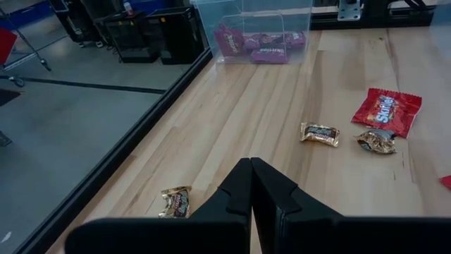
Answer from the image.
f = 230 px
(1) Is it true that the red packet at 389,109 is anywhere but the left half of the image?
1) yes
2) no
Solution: 1) yes
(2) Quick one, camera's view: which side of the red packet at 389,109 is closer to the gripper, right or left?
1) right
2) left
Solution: 2) left
